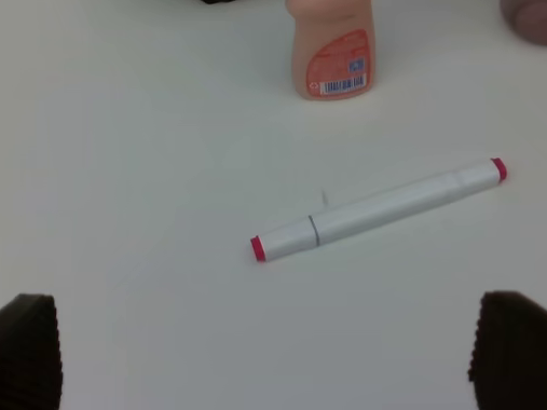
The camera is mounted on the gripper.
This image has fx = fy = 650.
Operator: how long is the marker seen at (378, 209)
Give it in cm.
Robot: approx. 15.6 cm
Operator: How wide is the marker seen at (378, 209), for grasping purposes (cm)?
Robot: approx. 1.7 cm
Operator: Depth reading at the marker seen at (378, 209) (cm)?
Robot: approx. 38.3 cm
